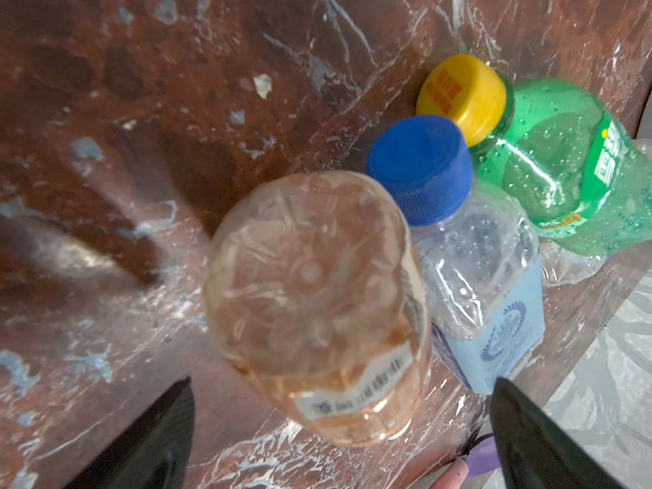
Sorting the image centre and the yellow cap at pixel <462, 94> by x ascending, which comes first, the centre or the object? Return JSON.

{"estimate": "the centre"}

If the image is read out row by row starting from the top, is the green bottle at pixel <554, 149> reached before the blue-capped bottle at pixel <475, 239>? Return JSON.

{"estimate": "yes"}

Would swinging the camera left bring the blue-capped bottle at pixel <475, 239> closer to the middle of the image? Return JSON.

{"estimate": "no"}

